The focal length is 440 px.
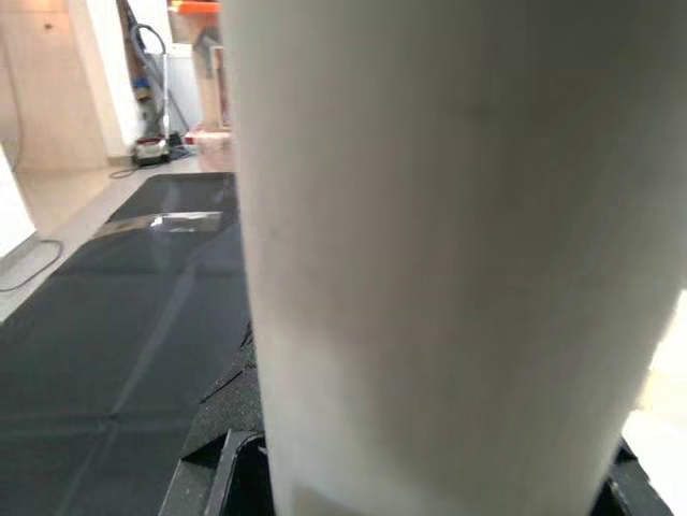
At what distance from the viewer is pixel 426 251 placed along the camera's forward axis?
4.4 cm

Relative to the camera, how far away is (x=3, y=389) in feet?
1.11

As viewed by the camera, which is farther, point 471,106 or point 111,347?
point 111,347

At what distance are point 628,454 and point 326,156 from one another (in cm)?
6.3

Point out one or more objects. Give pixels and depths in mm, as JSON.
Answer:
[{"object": "leg", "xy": [451, 247], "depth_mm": 43}]

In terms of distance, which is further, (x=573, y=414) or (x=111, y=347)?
(x=111, y=347)

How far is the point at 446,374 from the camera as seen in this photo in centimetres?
4.9

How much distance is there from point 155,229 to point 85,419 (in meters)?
0.31

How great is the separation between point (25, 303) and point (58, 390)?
153 mm

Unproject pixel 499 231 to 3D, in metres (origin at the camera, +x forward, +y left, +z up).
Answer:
(0.042, -0.015, 0.002)

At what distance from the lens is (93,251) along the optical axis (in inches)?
20.84

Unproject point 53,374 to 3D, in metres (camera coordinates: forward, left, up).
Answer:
(0.352, 0.237, -0.100)

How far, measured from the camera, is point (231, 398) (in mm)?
68

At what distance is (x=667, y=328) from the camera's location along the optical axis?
53mm

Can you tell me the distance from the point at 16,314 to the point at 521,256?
0.51m

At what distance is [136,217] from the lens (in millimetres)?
614

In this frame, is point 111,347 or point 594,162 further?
point 111,347

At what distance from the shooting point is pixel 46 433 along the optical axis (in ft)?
0.99
